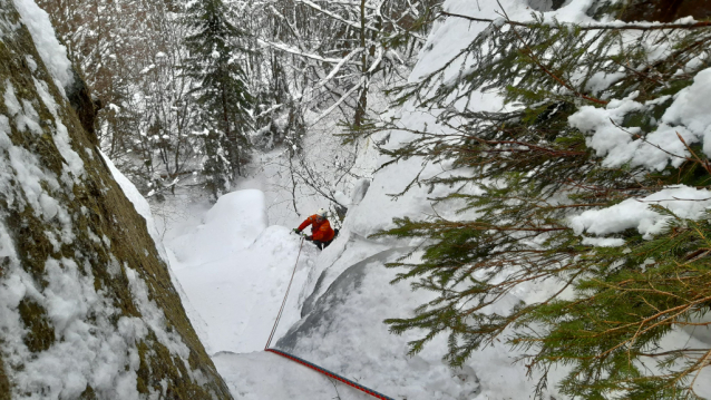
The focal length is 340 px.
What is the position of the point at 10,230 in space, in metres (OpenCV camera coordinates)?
(-1.06, 0.09, 1.06)

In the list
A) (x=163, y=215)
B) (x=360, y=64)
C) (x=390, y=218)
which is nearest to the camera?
(x=390, y=218)

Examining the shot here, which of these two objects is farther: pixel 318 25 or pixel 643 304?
pixel 318 25

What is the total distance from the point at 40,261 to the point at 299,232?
7.51 meters

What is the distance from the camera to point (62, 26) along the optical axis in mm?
9758

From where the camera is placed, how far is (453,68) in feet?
17.6

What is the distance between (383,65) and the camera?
472 inches

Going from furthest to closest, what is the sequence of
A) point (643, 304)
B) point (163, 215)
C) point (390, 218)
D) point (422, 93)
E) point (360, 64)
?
point (163, 215) → point (360, 64) → point (422, 93) → point (390, 218) → point (643, 304)

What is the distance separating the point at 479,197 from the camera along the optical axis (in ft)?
7.32

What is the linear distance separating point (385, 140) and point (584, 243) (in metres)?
4.62

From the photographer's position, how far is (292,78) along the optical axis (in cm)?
1961

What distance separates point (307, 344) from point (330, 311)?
43 cm

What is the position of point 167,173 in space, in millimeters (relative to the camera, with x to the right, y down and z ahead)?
(-10491, -1494, 19156)

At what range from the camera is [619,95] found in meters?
2.08

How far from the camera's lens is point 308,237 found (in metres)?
8.58

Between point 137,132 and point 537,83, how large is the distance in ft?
61.9

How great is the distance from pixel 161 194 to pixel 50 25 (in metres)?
17.5

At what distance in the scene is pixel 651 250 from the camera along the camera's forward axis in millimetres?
1258

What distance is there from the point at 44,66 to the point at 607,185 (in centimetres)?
311

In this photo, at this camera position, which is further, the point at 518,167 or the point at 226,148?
the point at 226,148

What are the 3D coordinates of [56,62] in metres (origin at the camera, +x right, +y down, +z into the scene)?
(-1.78, -0.82, 2.04)

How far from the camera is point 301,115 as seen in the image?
11.2 meters

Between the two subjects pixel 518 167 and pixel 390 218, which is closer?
pixel 518 167
